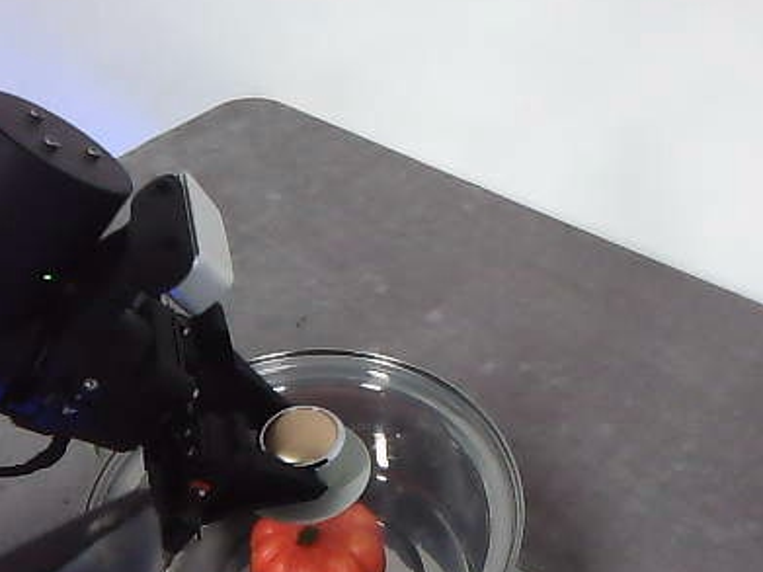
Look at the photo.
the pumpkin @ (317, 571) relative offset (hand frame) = 3.3 inches to the left; 8.8 inches down; 11.6 inches forward
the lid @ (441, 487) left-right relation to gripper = Left
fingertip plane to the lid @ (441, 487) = 14.5 inches
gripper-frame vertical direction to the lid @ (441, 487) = Down
